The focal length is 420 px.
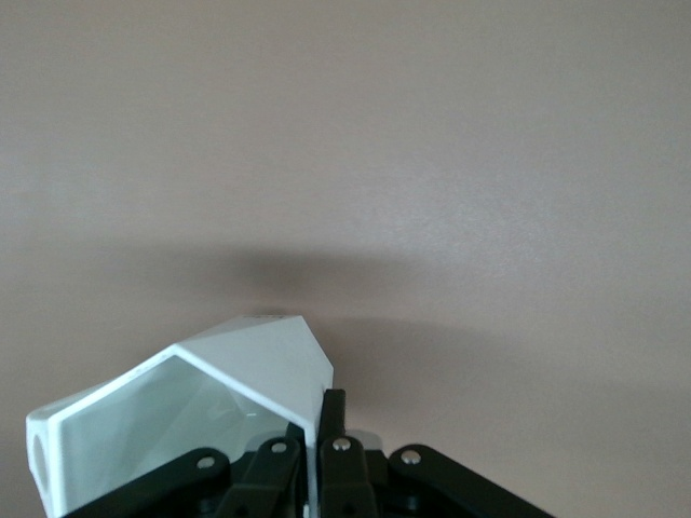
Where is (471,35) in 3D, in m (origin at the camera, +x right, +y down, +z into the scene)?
(0.073, -0.135, 0.247)

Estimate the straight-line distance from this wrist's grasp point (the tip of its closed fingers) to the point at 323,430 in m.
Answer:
0.035

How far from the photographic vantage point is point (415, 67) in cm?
25.0

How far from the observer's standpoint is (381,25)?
251 millimetres

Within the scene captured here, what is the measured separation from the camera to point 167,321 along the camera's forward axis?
0.268m

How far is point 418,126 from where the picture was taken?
25.2cm

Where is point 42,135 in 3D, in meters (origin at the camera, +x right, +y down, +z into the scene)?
(-0.198, -0.081, 0.269)

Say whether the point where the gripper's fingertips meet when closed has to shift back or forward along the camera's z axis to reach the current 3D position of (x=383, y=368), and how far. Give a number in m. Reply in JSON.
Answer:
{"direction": "forward", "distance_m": 0.095}

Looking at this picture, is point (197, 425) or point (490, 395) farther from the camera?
point (490, 395)

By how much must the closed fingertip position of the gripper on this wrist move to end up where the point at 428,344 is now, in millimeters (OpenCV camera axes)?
(60, -8, 93)

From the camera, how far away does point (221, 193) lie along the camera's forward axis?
0.262m

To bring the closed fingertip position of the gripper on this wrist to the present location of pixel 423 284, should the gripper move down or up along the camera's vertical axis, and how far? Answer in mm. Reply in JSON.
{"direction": "up", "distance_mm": 45}

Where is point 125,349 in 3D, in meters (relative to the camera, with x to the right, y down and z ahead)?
(-0.145, 0.058, 0.270)

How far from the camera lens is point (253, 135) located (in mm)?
259

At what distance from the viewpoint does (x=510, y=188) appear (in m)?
0.249

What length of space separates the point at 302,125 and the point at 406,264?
107 millimetres

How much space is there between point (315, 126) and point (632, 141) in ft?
0.616

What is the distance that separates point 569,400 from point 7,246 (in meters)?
0.373

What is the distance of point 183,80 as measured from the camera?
0.261m

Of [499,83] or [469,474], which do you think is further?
[499,83]

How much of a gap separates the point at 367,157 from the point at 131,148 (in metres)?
0.151

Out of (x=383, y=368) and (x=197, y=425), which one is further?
(x=383, y=368)

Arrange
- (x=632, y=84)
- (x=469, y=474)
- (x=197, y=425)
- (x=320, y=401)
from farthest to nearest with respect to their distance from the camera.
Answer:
(x=632, y=84), (x=197, y=425), (x=320, y=401), (x=469, y=474)

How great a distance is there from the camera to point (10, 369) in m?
0.277

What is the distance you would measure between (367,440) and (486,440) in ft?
0.240

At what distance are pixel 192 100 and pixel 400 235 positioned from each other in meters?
0.155

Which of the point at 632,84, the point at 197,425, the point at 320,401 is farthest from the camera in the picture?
the point at 632,84
